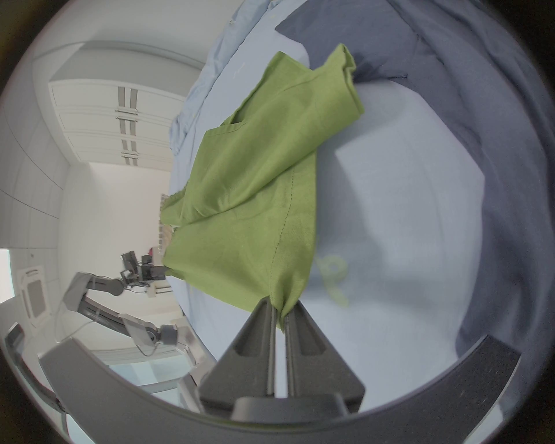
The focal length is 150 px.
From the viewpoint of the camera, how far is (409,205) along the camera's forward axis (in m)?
0.065

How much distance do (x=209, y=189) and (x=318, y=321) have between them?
17.7cm

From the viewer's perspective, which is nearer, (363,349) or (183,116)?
(363,349)

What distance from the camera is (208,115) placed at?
37.8cm

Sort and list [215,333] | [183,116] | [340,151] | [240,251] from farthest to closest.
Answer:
[183,116] → [215,333] → [240,251] → [340,151]

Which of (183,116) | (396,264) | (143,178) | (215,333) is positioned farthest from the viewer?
(143,178)

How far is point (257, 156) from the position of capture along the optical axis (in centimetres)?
12.8

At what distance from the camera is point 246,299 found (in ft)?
0.474

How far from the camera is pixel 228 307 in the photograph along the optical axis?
0.200 metres

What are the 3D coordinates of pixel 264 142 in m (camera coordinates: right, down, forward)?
(-0.011, -0.069, 0.121)

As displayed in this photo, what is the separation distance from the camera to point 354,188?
0.088 metres

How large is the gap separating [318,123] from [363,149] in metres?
0.034

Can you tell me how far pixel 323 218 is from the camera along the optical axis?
4.06 inches

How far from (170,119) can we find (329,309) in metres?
1.779

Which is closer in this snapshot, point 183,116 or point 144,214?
point 183,116

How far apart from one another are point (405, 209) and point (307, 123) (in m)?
0.080

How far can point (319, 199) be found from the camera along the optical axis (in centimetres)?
10.6

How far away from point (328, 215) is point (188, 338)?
0.606 metres

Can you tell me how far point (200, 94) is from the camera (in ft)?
1.631

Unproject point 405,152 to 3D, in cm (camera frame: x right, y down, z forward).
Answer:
(7.4, -4.0, 6.5)

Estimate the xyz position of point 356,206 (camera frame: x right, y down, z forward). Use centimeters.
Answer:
(5.0, -1.0, 8.7)

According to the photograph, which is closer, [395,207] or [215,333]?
[395,207]

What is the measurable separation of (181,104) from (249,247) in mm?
1529
